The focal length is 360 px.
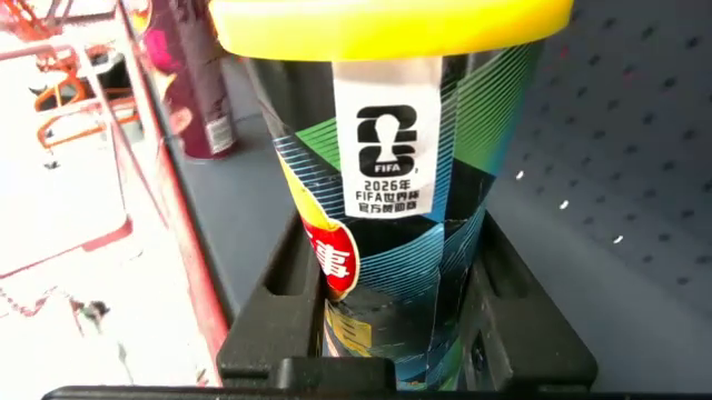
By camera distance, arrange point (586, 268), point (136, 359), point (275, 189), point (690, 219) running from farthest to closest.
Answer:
point (136, 359) → point (275, 189) → point (586, 268) → point (690, 219)

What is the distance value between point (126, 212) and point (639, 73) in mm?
714

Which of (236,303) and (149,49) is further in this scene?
(149,49)

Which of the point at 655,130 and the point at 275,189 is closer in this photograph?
the point at 655,130

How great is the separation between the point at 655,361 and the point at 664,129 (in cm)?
14.9

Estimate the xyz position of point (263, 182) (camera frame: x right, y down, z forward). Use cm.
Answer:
(-9.3, -1.7, 36.5)

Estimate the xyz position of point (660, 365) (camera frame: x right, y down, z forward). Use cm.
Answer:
(18.9, 10.3, 23.1)

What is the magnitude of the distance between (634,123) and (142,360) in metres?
1.345

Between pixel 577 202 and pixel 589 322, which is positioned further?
pixel 577 202

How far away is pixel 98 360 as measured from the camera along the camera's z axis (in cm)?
116.4

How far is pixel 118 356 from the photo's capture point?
3.819ft

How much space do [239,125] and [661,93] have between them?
402mm

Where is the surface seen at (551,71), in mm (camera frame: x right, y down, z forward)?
(155, -103, 293)

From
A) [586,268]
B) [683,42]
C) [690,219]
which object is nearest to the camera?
[683,42]

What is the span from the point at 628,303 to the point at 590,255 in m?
0.046

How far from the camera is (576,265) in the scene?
0.956ft

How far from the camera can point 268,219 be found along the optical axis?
326 mm

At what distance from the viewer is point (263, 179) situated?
1.213ft

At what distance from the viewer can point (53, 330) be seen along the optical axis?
49.34 inches

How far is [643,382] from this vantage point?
22.4 cm

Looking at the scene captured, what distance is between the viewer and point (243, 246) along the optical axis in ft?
0.986

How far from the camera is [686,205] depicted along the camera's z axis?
0.246m

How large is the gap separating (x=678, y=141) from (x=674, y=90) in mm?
33
